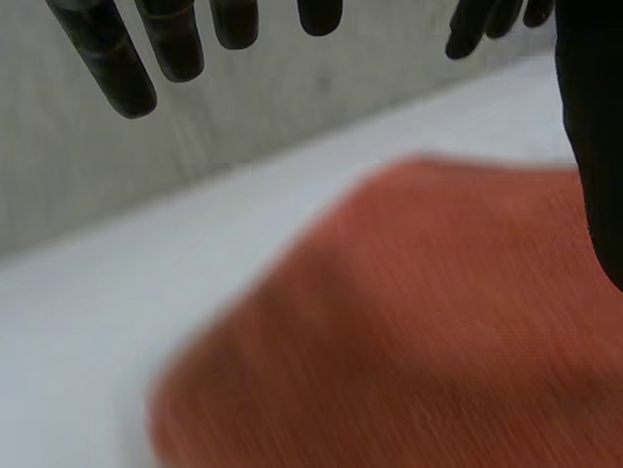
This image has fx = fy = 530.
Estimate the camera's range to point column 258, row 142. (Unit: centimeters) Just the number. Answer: 68.4
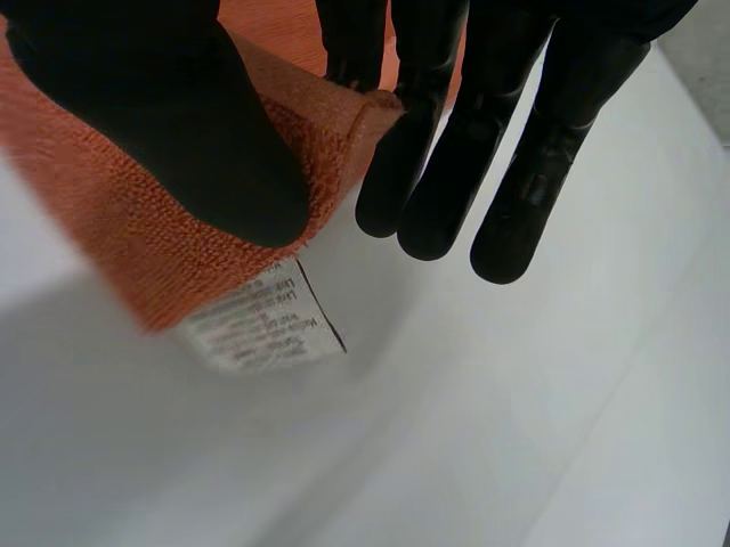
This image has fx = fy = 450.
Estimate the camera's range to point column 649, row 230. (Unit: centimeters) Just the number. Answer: 36.8
